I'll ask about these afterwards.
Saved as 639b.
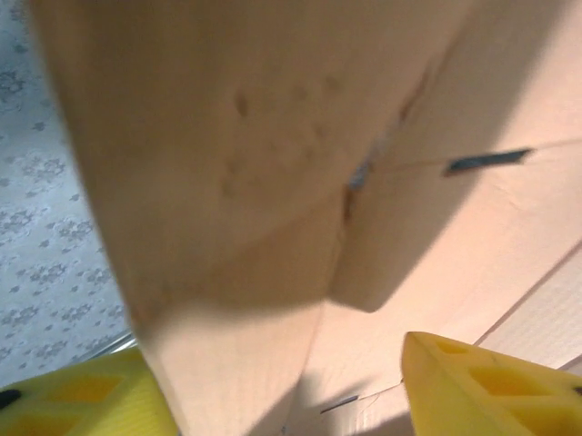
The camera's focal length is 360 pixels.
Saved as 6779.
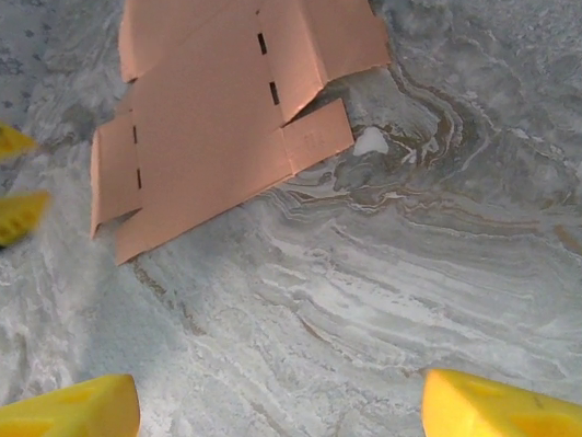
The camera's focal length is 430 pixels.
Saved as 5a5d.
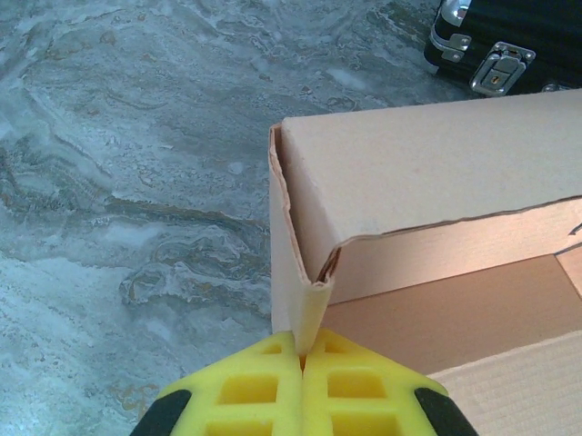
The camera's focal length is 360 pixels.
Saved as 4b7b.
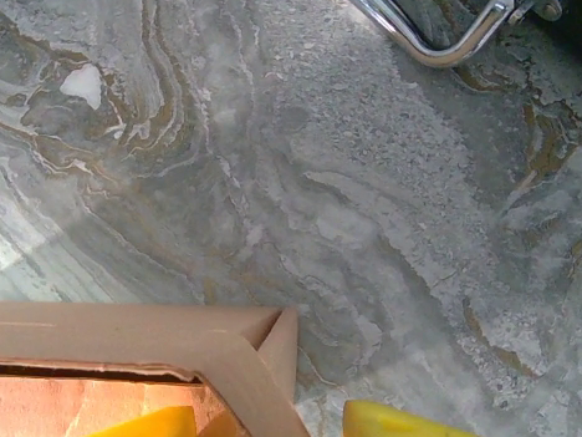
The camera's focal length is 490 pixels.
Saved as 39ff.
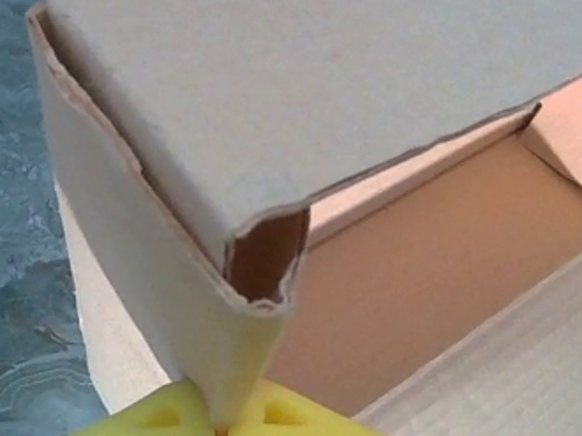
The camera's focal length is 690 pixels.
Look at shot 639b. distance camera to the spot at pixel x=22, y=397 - 2.5 inches
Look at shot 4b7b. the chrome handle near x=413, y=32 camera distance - 7.8 inches
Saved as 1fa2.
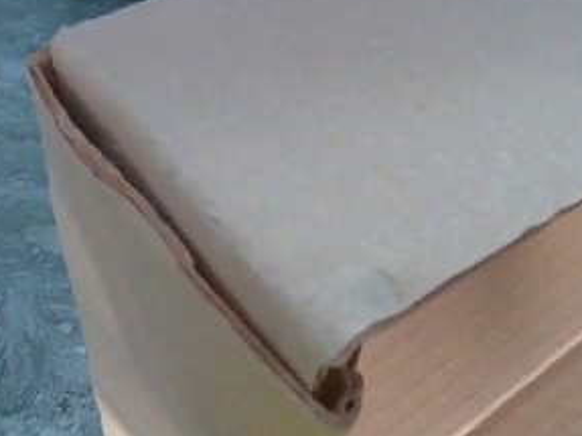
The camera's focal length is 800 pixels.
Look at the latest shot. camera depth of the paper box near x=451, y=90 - 2.7 inches
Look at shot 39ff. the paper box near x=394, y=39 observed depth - 3.1 inches
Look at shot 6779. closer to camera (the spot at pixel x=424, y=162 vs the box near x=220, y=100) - The spot at pixel x=424, y=162
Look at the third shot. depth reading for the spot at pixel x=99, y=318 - 8.4 inches
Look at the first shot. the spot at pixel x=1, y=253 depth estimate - 19.5 inches
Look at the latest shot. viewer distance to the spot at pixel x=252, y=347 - 2.4 inches
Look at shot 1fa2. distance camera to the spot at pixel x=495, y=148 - 2.5 inches
